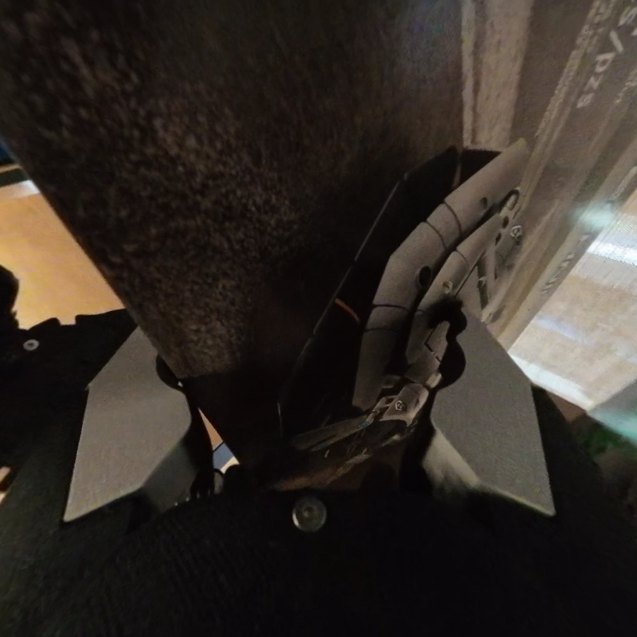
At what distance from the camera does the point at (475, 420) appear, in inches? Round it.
3 inches
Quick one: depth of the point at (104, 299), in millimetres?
562 millimetres
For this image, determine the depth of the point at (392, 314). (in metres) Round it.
0.12 metres
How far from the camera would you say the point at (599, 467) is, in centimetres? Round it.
23 centimetres
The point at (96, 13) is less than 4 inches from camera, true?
yep
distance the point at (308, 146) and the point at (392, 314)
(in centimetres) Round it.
7 centimetres
